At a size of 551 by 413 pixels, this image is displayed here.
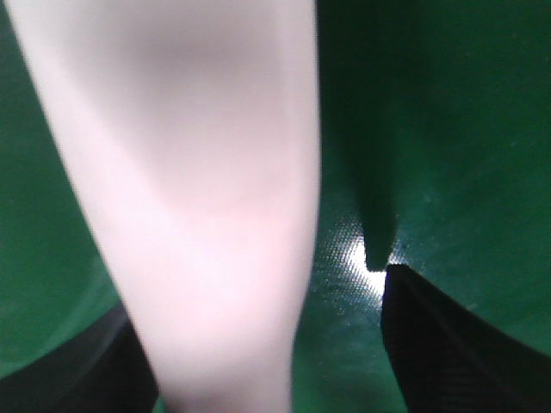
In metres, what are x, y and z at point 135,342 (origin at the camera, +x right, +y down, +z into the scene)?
(-0.029, 0.032, 0.089)

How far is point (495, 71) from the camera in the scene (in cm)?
10.1

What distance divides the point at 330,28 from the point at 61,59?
0.062m

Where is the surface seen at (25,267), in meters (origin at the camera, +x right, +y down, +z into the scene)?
(-0.080, 0.024, 0.137)

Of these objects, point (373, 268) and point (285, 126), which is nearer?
point (285, 126)

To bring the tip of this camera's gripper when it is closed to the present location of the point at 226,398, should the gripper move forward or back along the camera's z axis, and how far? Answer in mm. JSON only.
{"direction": "back", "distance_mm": 32}

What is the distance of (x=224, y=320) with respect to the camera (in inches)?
3.13

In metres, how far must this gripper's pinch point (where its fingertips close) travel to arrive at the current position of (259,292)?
0.040

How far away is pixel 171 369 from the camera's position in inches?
5.14

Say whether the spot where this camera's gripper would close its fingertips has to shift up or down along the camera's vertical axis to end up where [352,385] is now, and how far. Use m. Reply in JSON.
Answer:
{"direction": "down", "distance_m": 0.045}

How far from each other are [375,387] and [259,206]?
0.411 ft

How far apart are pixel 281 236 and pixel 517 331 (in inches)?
4.48

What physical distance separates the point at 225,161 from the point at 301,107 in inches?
0.72

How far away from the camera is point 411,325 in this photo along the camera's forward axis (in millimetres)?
97

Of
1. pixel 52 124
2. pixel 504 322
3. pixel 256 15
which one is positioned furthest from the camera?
pixel 504 322

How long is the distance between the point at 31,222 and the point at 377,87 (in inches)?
4.18

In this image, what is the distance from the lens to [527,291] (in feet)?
0.447

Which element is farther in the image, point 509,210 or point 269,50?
point 509,210

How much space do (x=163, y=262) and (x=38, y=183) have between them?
2.19 inches

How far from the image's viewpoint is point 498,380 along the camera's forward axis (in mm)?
64

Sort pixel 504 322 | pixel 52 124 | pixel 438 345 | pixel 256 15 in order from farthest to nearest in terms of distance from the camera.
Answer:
pixel 504 322
pixel 52 124
pixel 438 345
pixel 256 15

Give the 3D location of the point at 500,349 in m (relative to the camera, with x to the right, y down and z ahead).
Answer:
(0.039, 0.028, 0.075)

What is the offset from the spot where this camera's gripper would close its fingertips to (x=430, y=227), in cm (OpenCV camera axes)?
(4.5, -1.9, 0.4)

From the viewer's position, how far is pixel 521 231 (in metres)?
0.124

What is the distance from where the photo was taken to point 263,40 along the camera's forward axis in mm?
62

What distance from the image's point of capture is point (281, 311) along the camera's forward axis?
0.087 m

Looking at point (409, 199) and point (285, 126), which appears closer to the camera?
point (285, 126)
